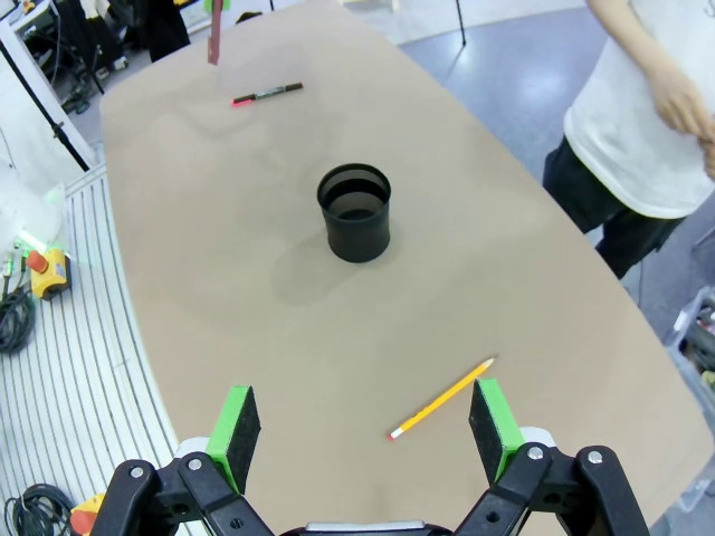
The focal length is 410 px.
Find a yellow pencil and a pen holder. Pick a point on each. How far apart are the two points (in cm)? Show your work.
Yellow pencil: at (485, 365), depth ≈ 44.7 cm
Pen holder: at (353, 192), depth ≈ 49.5 cm
Offset across the image ≈ 25.7 cm
Depth offset = 49.5 − 44.7 = 4.8 cm
Total distance = √(offset across the image² + depth offset²) = √(25.7² + 4.8²) = 26.1 cm
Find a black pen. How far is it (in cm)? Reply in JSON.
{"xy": [239, 101], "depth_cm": 65.9}
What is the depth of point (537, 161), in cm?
176.7
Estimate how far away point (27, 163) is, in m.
1.475
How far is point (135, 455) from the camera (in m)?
0.549
